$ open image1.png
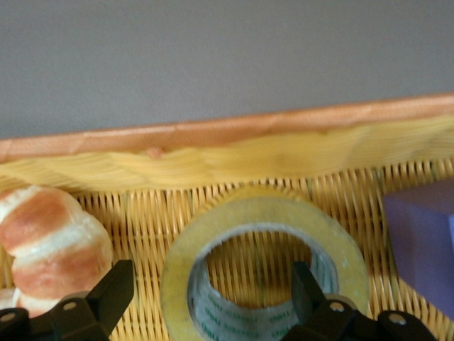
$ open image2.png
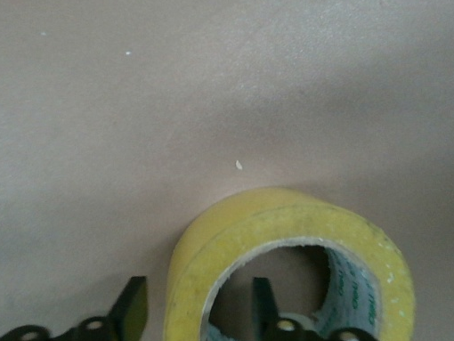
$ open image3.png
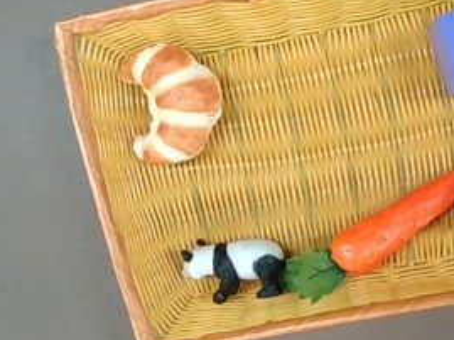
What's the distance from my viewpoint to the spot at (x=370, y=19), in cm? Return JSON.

{"answer_cm": 56.5}

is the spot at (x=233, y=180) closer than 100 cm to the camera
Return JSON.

{"answer": true}

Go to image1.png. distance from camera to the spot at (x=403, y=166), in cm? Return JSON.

{"answer_cm": 18.1}

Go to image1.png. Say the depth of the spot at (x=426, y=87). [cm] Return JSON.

{"answer_cm": 18.8}

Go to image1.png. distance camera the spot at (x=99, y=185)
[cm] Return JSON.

{"answer_cm": 19.1}

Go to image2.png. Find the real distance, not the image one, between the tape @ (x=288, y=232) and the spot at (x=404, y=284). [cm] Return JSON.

{"answer_cm": 5.8}

